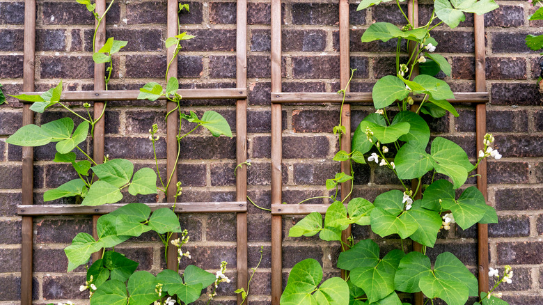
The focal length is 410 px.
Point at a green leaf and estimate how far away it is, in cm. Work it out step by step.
Position in the image: (450, 160)
Edge pixels: (434, 139), (465, 181)
Size in pixels = √((465 − 434)² + (181 − 139)²) = 52 px
Real size ≈ 13.5 cm
Depth = focal length × real size / size in pixels = 410 × 13.5 / 52 = 106.4 cm
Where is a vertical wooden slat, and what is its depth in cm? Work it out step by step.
Position in the image: (482, 165)
Edge pixels: (476, 14), (482, 290)
Size in pixels = √((482 − 476)² + (290 − 14)²) = 276 px
Real size ≈ 77.7 cm
Depth = focal length × real size / size in pixels = 410 × 77.7 / 276 = 115.4 cm
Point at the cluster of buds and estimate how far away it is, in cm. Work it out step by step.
Position in the image: (181, 244)
Edge pixels: (180, 262), (183, 230)
Size in pixels = √((183 − 180)² + (262 − 230)²) = 32 px
Real size ≈ 8.8 cm
Depth = focal length × real size / size in pixels = 410 × 8.8 / 32 = 112.8 cm
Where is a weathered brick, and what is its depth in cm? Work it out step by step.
Position in the image: (315, 67)
Edge pixels: (292, 67), (338, 66)
Size in pixels = √((338 − 292)² + (67 − 66)²) = 46 px
Real size ≈ 13.1 cm
Depth = focal length × real size / size in pixels = 410 × 13.1 / 46 = 116.8 cm
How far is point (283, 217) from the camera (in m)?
1.16
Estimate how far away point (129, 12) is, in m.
1.18
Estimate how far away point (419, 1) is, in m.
1.19
